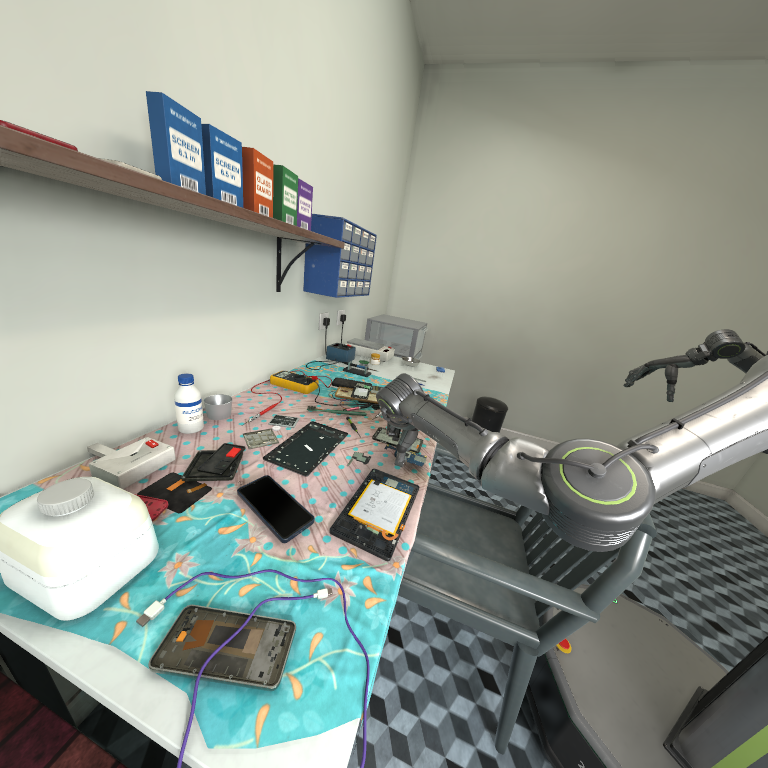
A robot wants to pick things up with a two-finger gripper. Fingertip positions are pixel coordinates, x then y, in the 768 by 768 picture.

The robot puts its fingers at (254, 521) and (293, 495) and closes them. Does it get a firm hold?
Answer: Yes

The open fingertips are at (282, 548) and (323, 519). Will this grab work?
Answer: No

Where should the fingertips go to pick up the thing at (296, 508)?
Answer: [[252, 520], [294, 495]]

